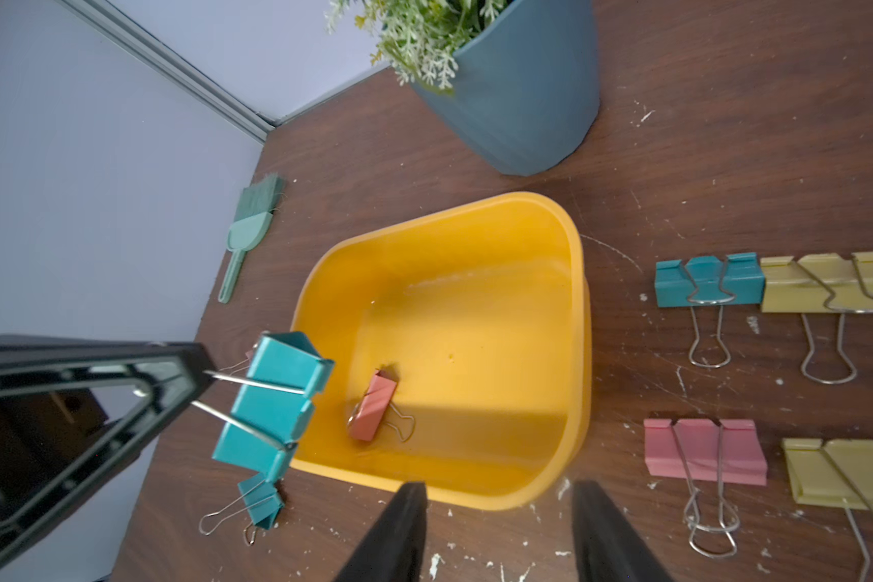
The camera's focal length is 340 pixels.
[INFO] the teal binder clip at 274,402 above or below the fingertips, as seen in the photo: above
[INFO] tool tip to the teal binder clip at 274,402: 9 centimetres
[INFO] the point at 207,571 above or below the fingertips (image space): below
